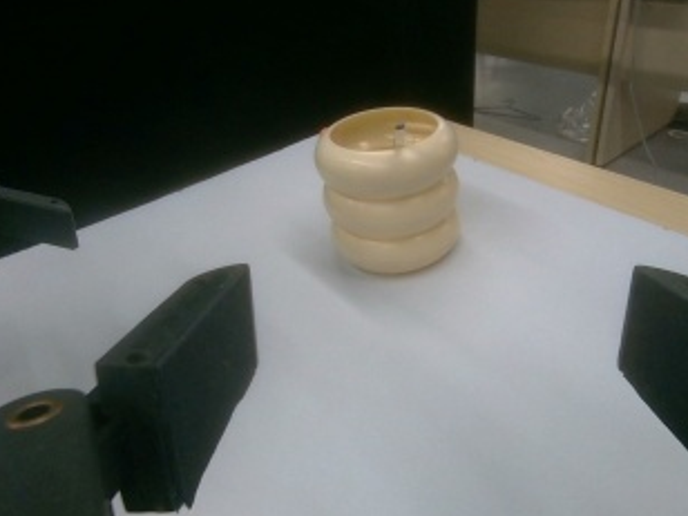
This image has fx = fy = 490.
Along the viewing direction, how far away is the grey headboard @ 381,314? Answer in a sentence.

I'd need a view that shows the grey headboard, and this one doesn't.

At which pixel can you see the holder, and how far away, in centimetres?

392,190, 32.1 cm

